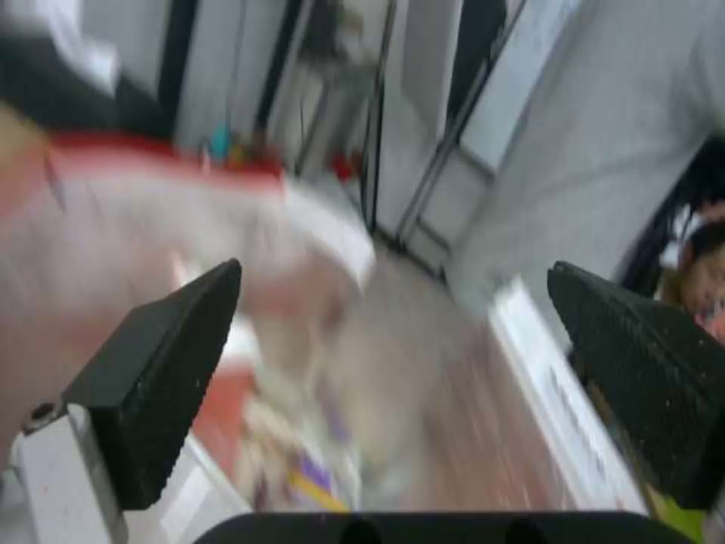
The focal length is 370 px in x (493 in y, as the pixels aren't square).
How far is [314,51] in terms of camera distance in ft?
5.193

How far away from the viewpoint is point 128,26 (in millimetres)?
735

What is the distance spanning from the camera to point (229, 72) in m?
1.035

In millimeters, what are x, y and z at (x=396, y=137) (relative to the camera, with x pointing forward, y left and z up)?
(2562, -192, 729)

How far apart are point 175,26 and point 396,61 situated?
1.853 metres

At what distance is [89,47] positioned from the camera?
589mm

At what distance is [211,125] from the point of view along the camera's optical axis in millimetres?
1061

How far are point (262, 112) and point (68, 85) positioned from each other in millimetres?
768

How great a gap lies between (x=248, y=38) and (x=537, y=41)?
5.432 feet

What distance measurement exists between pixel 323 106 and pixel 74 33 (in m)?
1.227

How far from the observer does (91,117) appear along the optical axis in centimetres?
55.9

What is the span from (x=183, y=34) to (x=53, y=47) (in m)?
0.252

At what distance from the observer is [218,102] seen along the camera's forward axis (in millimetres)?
1047

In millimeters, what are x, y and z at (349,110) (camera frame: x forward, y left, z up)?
(2153, 123, 737)

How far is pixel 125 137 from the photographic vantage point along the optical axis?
0.627 metres

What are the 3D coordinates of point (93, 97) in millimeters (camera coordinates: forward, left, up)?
(551, 438, 210)

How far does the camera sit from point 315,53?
1.589m
